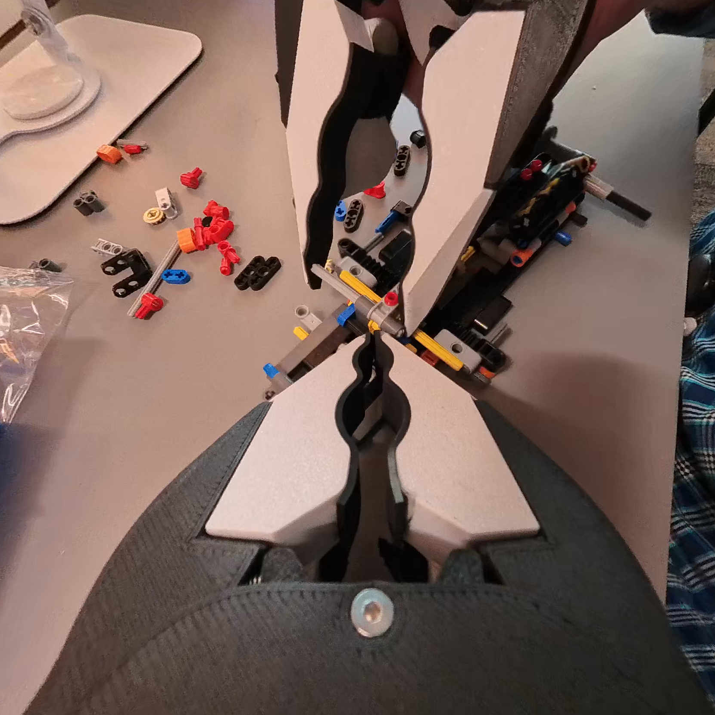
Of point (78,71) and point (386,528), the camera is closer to point (386,528).
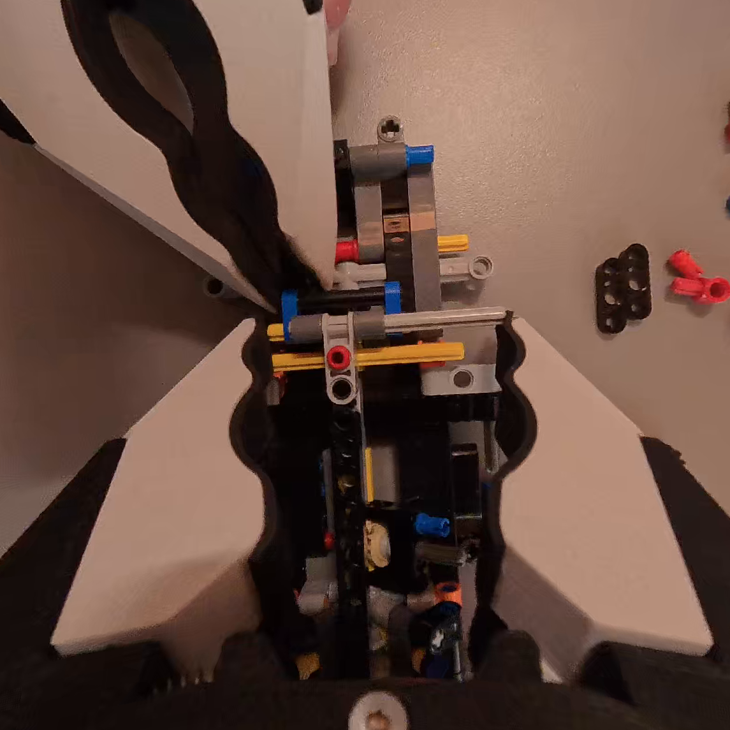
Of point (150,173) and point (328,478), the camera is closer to point (150,173).
